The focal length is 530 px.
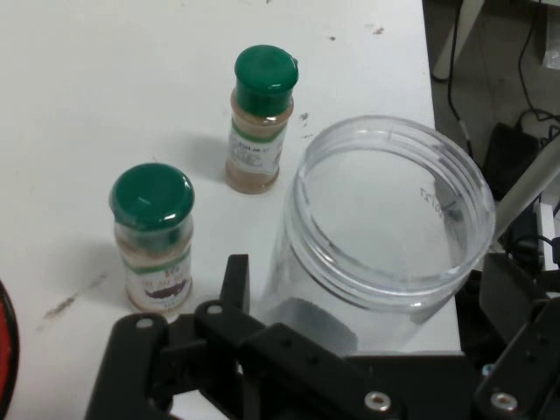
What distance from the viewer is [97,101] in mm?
397

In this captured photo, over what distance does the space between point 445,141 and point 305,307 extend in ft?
0.23

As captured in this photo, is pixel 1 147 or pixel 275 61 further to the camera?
pixel 1 147

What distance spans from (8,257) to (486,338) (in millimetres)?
607

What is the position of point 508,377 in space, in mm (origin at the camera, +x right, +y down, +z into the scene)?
(44, 33, 103)

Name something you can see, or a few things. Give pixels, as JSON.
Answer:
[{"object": "jar", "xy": [389, 220]}]

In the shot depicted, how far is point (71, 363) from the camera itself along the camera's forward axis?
0.29 metres

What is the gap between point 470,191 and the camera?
16.9 cm

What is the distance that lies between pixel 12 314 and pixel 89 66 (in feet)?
0.77

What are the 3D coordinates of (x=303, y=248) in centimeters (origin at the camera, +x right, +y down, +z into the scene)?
(0.7, 1.2, 15.7)

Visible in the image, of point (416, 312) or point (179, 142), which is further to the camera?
point (179, 142)

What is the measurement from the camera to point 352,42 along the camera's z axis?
47.3 centimetres

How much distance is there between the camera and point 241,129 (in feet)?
1.05

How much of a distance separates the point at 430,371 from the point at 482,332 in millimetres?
686

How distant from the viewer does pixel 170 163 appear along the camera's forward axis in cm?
37.5

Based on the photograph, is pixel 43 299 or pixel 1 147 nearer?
pixel 43 299

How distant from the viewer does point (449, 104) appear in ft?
3.98

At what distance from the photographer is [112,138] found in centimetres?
38.0
